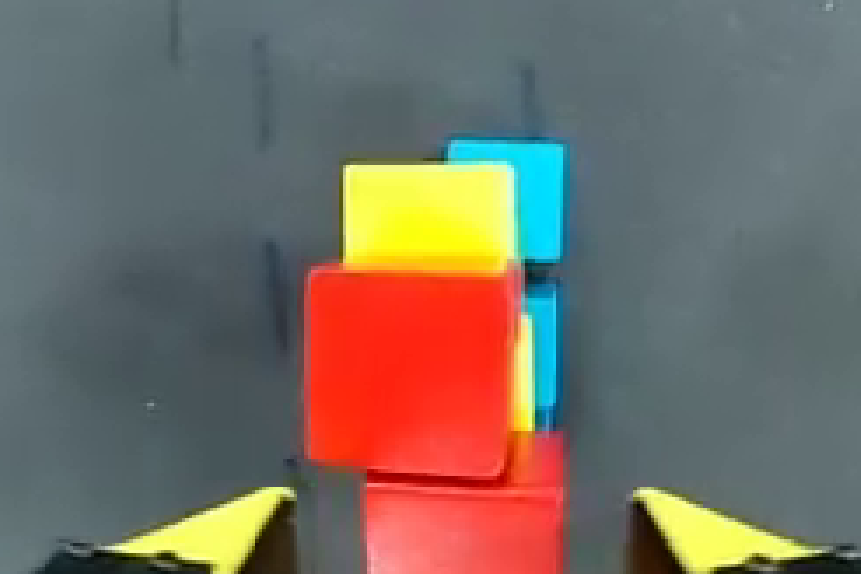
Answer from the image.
check: width of the red cube at 411,348 < 0.58 inches? Write 1 for yes and 0 for no.
=> 0
Of the placed yellow cube at 428,215 and the red cube at 411,348, which lies nearer to the camera?
=> The red cube
